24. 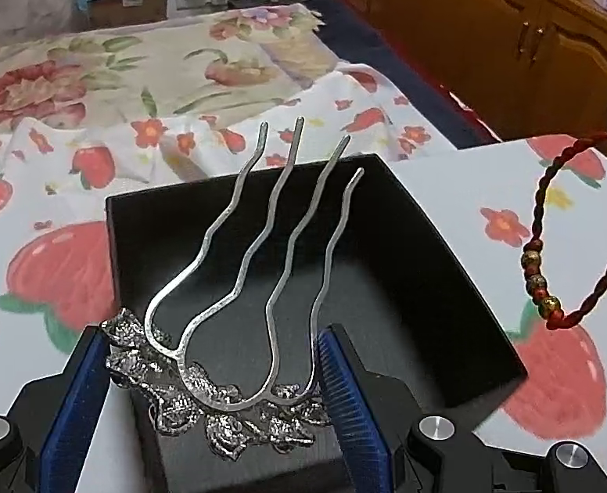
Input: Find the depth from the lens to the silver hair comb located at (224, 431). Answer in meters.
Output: 0.108
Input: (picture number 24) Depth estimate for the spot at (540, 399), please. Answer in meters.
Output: 0.208
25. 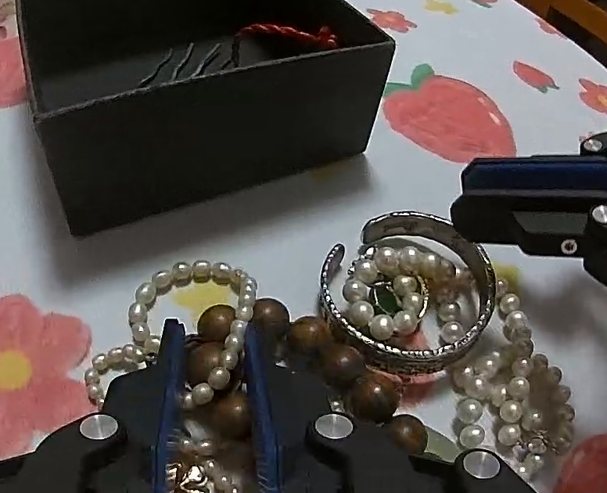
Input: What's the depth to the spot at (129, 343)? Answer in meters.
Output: 0.139
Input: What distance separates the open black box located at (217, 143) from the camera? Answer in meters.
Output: 0.157
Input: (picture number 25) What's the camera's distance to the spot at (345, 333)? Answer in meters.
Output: 0.142
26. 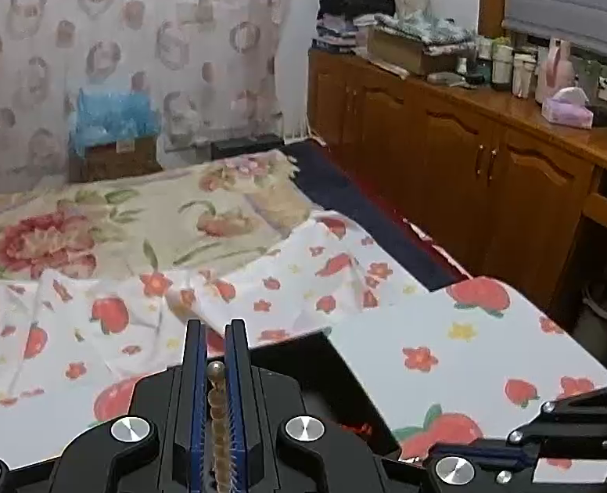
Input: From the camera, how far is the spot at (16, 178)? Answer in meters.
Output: 1.825
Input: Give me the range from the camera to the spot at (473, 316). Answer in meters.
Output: 0.500
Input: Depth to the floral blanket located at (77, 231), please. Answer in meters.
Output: 1.104
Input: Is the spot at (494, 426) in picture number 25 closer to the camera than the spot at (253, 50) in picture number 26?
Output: Yes
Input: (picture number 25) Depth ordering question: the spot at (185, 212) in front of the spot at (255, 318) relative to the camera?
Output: No
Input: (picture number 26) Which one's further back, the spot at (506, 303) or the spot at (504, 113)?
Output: spot at (504, 113)
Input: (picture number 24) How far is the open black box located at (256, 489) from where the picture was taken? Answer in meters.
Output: 0.126
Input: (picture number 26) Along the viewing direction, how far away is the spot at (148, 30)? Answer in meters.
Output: 1.839
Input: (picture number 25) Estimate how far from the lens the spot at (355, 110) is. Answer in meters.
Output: 0.181
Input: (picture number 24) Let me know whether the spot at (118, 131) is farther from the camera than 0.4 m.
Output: Yes
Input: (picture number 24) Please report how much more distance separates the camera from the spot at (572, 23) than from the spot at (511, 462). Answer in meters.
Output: 1.012
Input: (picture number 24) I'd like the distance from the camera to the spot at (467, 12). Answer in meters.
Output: 1.425
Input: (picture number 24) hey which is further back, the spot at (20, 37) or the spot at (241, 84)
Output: spot at (20, 37)
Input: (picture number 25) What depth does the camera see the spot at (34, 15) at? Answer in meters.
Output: 0.186
